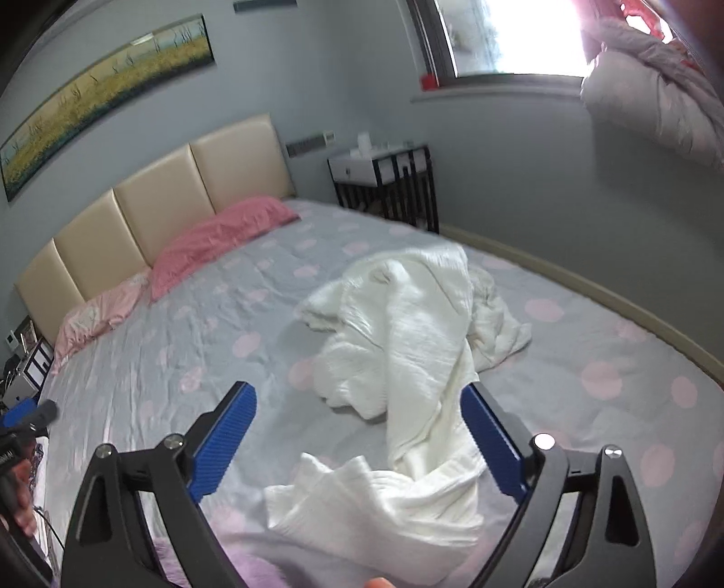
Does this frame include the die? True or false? false
